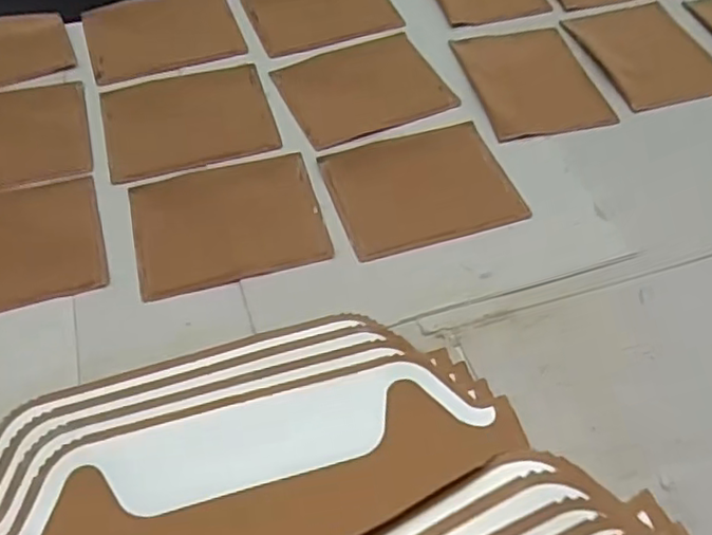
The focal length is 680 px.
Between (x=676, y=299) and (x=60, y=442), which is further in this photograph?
(x=676, y=299)

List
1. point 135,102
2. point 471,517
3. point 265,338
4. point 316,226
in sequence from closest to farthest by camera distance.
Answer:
1. point 471,517
2. point 265,338
3. point 316,226
4. point 135,102

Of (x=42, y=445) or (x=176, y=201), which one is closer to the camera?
(x=42, y=445)

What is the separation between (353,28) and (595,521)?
2.283ft

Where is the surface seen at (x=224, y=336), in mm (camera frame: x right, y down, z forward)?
(-115, 61, 597)

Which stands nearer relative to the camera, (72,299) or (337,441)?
(337,441)

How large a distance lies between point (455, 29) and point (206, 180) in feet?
1.30

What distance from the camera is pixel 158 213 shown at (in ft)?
2.26

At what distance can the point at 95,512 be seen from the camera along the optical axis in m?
0.50

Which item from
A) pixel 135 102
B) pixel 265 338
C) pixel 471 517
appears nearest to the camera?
pixel 471 517

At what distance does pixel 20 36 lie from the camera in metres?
0.86

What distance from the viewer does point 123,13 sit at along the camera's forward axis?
0.90 meters

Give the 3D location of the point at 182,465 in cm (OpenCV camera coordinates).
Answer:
(-13.2, 15.1, 51.8)

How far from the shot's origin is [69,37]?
856mm

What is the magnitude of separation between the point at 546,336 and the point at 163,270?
0.36m

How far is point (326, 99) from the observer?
0.80 metres

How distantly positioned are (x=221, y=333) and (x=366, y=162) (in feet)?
0.79

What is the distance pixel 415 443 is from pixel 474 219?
0.24 meters

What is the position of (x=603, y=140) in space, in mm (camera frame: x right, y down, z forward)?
(279, -143, 766)

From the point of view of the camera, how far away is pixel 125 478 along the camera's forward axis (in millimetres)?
512

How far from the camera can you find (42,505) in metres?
0.50

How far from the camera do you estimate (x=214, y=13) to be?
0.90 m

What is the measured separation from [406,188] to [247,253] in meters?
0.17
